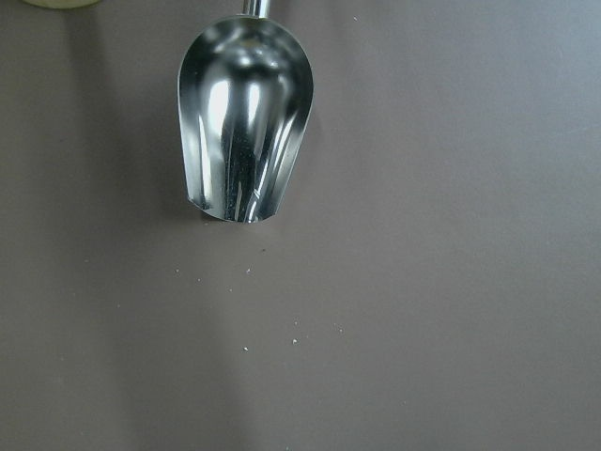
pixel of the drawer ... Drawer not visible.
